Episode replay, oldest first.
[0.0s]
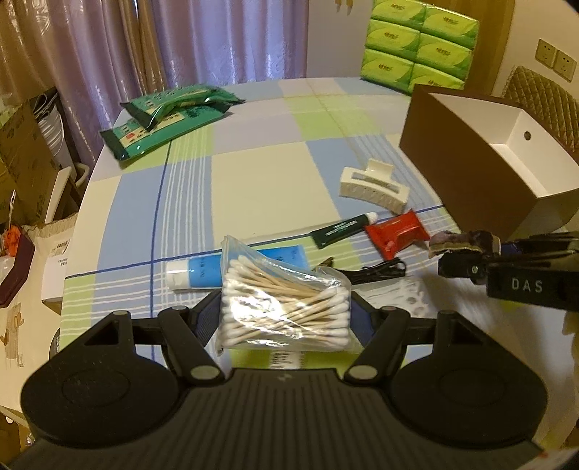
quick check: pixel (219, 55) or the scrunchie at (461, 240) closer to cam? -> the scrunchie at (461, 240)
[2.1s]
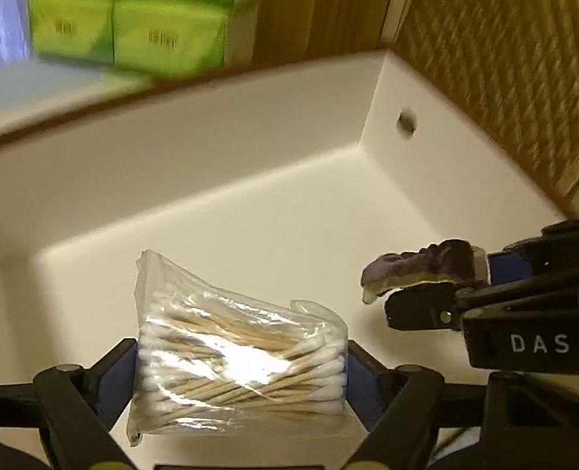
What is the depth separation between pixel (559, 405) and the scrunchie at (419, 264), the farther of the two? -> 4.2 inches
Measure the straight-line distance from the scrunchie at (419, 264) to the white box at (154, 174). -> 7.8 inches
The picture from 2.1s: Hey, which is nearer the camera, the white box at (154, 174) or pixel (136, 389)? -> pixel (136, 389)
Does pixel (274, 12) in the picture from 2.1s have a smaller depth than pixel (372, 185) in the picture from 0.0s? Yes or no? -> no
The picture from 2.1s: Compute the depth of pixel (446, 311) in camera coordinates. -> 6.9 inches
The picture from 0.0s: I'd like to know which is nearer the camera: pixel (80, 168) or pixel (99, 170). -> pixel (99, 170)
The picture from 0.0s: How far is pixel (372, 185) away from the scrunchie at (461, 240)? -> 6.0 inches
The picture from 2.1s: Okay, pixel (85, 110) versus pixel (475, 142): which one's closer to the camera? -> pixel (85, 110)
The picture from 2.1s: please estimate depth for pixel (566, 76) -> 20.0 inches
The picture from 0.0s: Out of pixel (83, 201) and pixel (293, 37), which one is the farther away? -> pixel (293, 37)
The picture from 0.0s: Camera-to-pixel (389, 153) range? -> 15.6 inches
